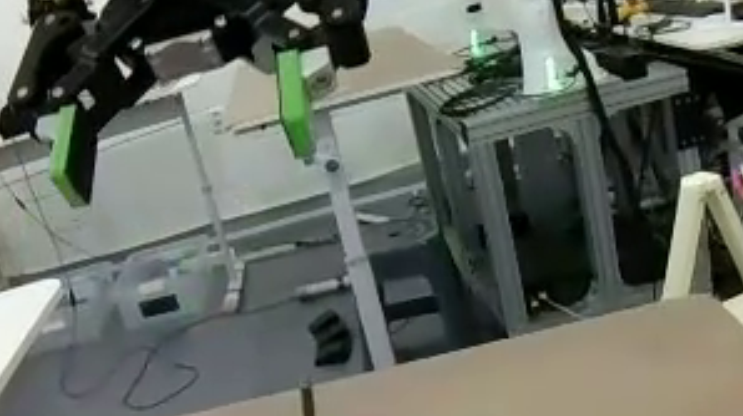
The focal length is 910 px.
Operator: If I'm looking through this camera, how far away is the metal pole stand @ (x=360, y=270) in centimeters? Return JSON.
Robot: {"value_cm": 237.5}
